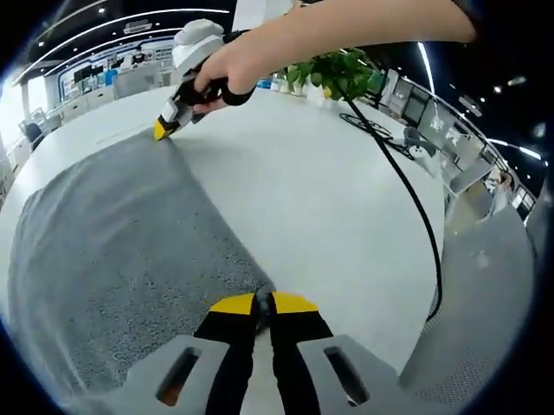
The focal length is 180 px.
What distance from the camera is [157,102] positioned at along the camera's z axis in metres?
0.436

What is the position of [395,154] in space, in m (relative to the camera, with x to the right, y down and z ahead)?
(0.370, -0.169, 0.437)

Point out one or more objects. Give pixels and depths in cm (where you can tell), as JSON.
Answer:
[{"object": "white table", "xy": [330, 199], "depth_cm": 21.6}, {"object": "grey towel", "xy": [112, 242]}]

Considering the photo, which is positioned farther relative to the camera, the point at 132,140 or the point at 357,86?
the point at 357,86

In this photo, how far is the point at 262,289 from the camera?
0.408ft

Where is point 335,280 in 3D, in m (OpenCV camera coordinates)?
(0.055, 0.059, 0.142)

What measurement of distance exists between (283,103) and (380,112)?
1.201 metres

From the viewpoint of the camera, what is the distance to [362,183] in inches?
10.24

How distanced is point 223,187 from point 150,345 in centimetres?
17.0

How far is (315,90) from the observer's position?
1.969 ft

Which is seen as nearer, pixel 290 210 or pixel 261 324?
pixel 261 324

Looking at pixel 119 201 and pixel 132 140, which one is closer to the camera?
pixel 119 201

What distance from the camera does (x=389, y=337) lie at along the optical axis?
0.106 meters

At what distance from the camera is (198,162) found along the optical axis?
0.728 ft

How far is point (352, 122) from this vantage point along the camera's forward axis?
533 millimetres

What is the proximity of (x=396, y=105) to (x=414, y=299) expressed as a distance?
6.590 m

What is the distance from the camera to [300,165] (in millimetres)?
257

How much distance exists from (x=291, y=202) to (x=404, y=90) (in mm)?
6612
